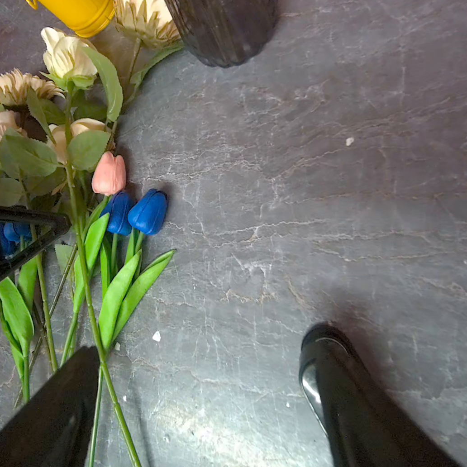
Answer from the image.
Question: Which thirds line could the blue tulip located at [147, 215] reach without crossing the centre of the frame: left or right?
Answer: Left

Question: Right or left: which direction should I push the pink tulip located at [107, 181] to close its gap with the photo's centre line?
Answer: Right

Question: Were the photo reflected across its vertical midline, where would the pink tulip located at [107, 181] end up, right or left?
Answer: Right

